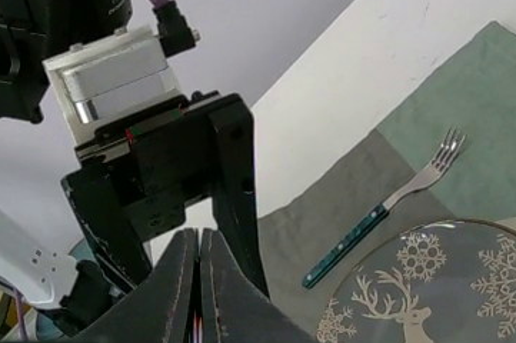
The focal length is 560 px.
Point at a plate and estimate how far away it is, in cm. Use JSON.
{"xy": [450, 286], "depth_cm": 44.1}
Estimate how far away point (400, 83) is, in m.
0.646
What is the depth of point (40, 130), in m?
0.942
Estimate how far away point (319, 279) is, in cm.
56.4
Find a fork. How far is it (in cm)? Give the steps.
Pixel: (448, 150)
Opposite edges: (314, 287), (463, 135)
Size in the image = √((463 − 314)² + (287 − 135)²) = 213 px
Real size ≈ 20.6 cm
Distance from the camera = focal length × real size / size in the image = 560 × 20.6 / 213 = 54.2 cm
